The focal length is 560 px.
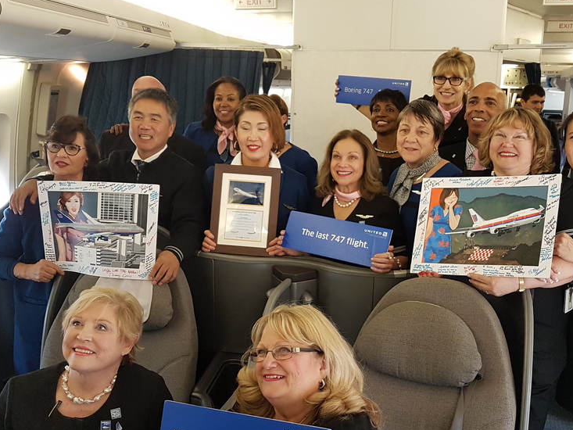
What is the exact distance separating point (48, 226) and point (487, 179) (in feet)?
7.15

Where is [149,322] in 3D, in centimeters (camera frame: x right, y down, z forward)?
(-67, 53, 278)

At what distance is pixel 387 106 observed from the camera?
4165 millimetres

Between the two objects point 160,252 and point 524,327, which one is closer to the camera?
point 524,327

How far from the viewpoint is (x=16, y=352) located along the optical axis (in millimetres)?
3624

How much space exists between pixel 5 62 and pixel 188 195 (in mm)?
3068

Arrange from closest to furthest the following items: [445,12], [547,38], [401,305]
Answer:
[401,305] → [445,12] → [547,38]

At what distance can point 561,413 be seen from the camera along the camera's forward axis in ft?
13.5

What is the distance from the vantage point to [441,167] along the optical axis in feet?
10.4

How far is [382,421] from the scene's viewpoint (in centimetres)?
233

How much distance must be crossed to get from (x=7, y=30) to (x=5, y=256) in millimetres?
1504

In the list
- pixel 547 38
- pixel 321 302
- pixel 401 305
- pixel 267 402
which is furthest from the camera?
pixel 547 38

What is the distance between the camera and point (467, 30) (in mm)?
5916

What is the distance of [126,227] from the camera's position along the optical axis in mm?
2844

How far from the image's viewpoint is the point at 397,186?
3313mm

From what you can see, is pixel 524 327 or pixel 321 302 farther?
pixel 321 302

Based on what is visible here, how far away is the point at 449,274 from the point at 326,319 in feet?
2.78

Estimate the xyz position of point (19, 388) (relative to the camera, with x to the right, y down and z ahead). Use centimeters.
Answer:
(-99, 65, 214)

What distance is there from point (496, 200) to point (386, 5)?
4264 mm

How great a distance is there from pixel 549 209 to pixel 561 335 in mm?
737

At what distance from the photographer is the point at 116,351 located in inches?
86.6

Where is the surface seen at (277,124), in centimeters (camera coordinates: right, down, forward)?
(-5, -54, 337)

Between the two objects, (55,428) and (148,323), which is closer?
(55,428)
